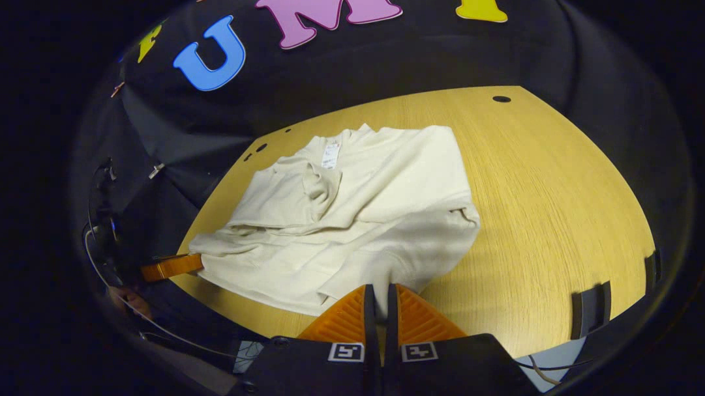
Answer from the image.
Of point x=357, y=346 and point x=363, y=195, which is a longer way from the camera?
Point x=363, y=195.
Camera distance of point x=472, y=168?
Approx. 302 millimetres.
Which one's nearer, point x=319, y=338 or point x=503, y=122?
Point x=319, y=338.
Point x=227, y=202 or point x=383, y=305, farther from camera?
Point x=227, y=202.
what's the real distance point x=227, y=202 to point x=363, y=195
Approx. 468 millimetres.
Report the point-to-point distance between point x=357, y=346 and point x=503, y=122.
Approx. 522 millimetres.
